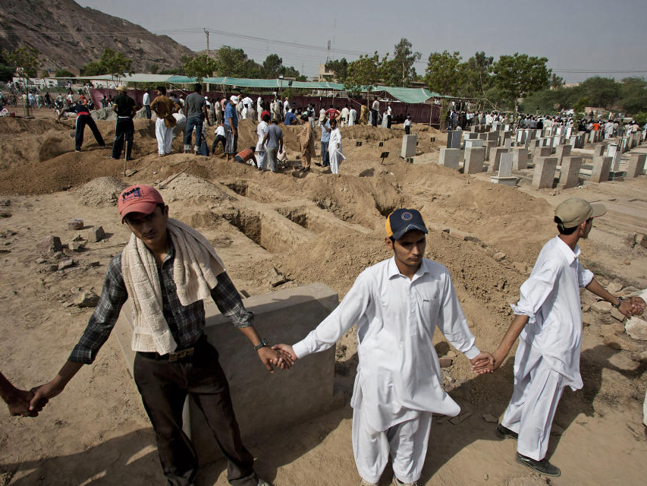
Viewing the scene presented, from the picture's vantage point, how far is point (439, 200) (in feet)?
33.1

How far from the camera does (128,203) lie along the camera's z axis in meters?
1.75

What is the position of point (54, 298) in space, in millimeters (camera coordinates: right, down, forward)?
(-2997, 614, 4451)

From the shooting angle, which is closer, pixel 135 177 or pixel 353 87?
pixel 135 177

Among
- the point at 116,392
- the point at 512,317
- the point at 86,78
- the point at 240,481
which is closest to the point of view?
the point at 240,481

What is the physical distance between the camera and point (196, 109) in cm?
1108

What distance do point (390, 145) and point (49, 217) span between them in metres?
15.3

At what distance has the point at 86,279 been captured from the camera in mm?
4918

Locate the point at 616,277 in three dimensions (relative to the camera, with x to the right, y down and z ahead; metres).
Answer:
(4.60, 0.54, 5.95)

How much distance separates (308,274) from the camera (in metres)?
5.12

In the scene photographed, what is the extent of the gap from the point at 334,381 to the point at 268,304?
3.35 feet

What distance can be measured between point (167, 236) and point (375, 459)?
172cm

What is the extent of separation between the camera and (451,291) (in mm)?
2075

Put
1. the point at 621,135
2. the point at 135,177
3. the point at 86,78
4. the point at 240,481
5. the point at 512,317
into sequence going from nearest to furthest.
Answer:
1. the point at 240,481
2. the point at 512,317
3. the point at 135,177
4. the point at 621,135
5. the point at 86,78

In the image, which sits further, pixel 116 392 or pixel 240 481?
pixel 116 392

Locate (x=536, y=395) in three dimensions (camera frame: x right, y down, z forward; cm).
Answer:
(141, 100, 252)

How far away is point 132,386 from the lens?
3.12m

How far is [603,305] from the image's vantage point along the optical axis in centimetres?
497

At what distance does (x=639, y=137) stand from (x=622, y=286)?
24.3 metres

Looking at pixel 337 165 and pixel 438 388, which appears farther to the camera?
pixel 337 165

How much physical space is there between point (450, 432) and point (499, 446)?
1.15ft

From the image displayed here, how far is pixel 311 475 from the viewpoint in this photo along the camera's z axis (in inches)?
96.4

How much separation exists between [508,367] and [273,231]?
4579 millimetres
